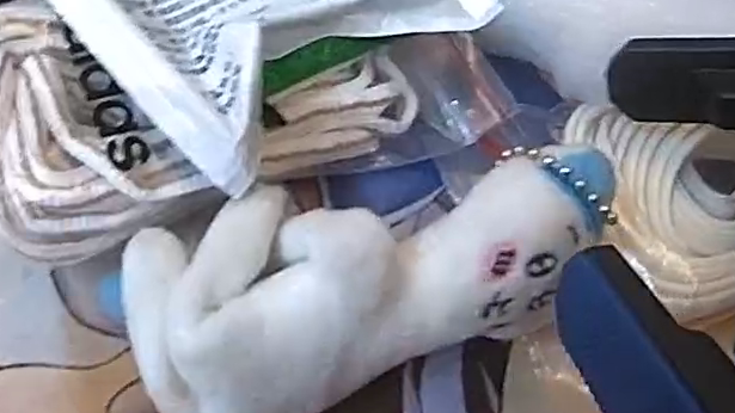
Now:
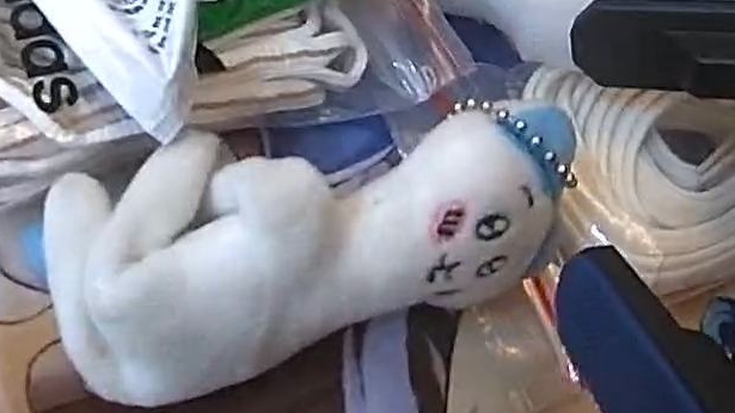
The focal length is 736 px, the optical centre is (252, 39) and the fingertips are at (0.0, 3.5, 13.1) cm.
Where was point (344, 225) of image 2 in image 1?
[404, 269]
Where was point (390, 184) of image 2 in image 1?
[444, 228]
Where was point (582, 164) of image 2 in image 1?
[621, 199]
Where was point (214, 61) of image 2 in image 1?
[276, 116]
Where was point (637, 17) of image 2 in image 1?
[666, 57]
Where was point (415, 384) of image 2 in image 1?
[470, 412]
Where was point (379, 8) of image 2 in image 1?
[427, 56]
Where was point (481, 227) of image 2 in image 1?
[531, 265]
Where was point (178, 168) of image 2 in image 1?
[249, 221]
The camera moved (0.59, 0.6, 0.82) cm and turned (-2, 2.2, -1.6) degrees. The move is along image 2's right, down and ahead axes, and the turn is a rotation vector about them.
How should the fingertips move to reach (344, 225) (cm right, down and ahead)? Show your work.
Match in image 1: (404, 269)
Lens distortion: too large to triangulate
Depth by eye ≈ 11.2 cm
Right of the camera = (x − centre x) × depth / focal length = (344 − 252) × 11.2 / 736 = 1.4 cm
Down from the camera = (y − centre y) × depth / focal length = (225 − 39) × 11.2 / 736 = 2.8 cm
From the fingertips = (right, down, depth) − fingertips = (1.4, 2.8, 11.2) − (0.0, 3.5, 13.1) = (1.4, -0.7, -1.9) cm
Is that point where the fingertips would close? maybe
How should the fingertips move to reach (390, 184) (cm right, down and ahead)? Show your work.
Match in image 1: (444, 228)
Lens distortion: too large to triangulate
Depth by eye ≈ 11.5 cm
Right of the camera = (x − centre x) × depth / focal length = (390 − 252) × 11.5 / 736 = 2.2 cm
Down from the camera = (y − centre y) × depth / focal length = (184 − 39) × 11.5 / 736 = 2.3 cm
From the fingertips = (right, down, depth) − fingertips = (2.2, 2.3, 11.5) − (0.0, 3.5, 13.1) = (2.2, -1.2, -1.6) cm
Is that point where the fingertips would close? maybe
